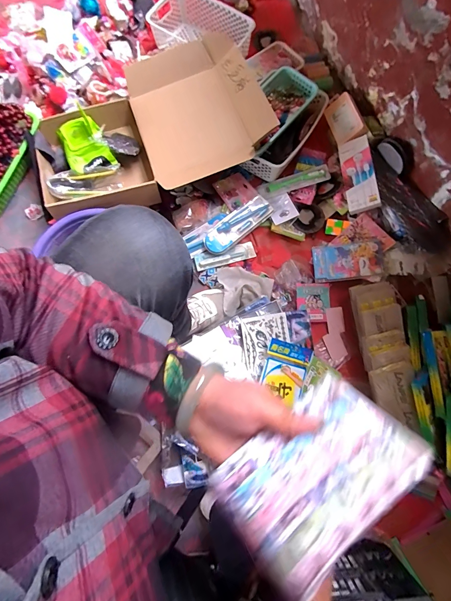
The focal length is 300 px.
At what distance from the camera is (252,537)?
21.6cm

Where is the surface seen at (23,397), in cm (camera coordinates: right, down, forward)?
(-14.7, 7.0, 23.2)

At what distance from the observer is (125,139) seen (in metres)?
0.828

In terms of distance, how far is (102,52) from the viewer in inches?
35.64

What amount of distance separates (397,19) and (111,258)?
0.841 meters

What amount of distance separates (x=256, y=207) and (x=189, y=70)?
443 millimetres

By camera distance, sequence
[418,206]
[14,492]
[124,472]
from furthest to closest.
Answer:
[418,206] → [124,472] → [14,492]

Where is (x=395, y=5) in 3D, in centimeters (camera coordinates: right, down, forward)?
(38.1, -66.1, 62.4)

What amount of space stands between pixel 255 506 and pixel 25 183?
39.82 inches

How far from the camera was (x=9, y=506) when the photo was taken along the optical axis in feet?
0.601

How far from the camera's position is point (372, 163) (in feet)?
2.526

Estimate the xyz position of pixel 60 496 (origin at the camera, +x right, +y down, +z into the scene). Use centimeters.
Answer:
(-10.7, 12.8, 21.0)

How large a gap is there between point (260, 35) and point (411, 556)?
4.902 ft

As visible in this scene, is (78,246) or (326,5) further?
(326,5)

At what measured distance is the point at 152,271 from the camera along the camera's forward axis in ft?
1.134

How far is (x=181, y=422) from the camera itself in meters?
0.284

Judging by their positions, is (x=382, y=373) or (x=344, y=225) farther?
(x=344, y=225)

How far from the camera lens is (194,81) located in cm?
84.9

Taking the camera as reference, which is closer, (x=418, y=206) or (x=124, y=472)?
(x=124, y=472)

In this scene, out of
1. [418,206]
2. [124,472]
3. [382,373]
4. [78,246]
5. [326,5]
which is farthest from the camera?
[326,5]

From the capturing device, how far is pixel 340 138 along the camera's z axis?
81.3cm

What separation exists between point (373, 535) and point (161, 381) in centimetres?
68.4

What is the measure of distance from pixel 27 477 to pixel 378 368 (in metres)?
0.657
